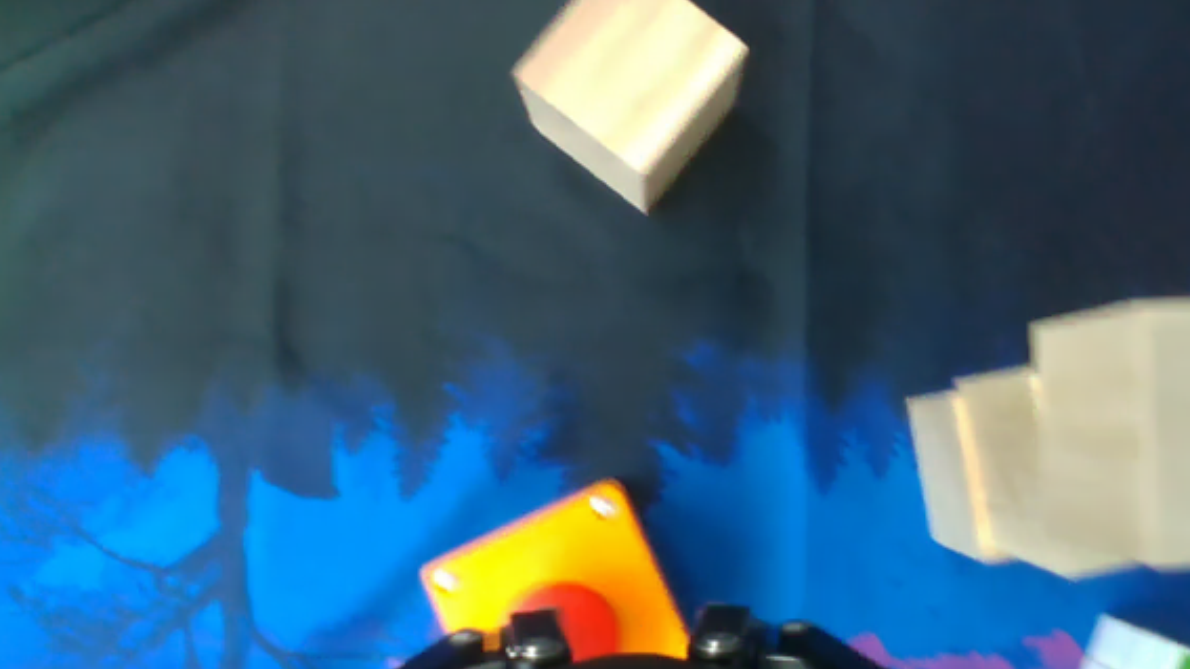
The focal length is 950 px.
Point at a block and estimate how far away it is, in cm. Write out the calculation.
Pixel: (1174, 376)
Edges: (1170, 298), (1180, 567)
Size in the image = √((1180 − 1170)² + (567 − 298)²) = 269 px
Real size ≈ 5.9 cm
Distance = focal length × real size ÷ size in the image = 950 × 5.9 ÷ 269 = 20.8 cm
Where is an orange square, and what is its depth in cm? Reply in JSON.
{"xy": [578, 544], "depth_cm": 32.4}
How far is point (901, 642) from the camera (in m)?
0.383
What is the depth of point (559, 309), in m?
0.394
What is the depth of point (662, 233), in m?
0.396
